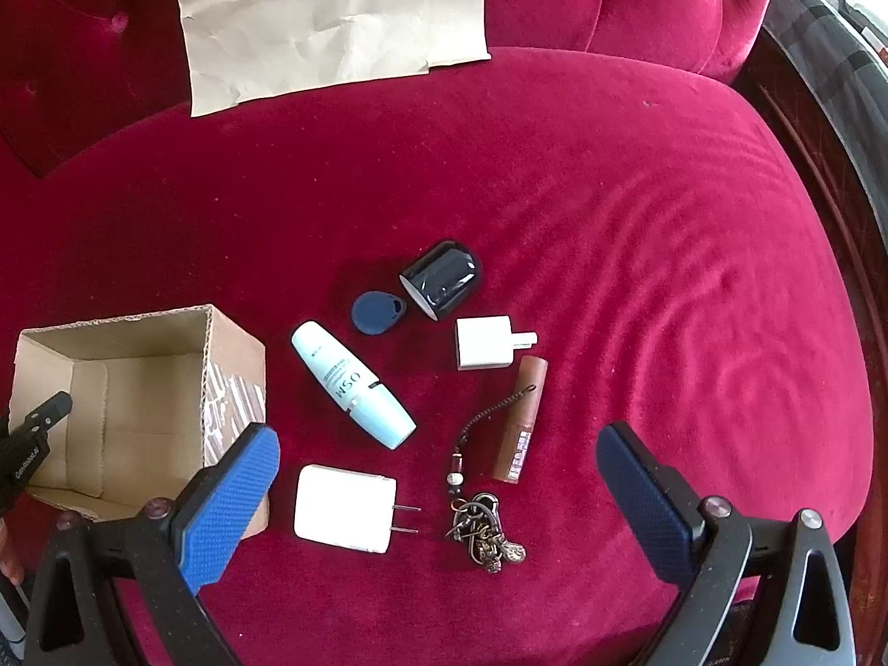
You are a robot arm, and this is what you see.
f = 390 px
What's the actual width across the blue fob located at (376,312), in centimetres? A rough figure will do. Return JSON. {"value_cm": 3}
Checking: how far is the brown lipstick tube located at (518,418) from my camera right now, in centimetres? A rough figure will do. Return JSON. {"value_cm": 21}
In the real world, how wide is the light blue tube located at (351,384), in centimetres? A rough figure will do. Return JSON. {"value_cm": 3}
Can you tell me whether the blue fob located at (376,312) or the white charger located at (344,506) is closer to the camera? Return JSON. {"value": "white charger"}
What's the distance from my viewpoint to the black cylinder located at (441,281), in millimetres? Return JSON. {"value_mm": 209}
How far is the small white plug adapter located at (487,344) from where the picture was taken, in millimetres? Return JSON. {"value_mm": 206}
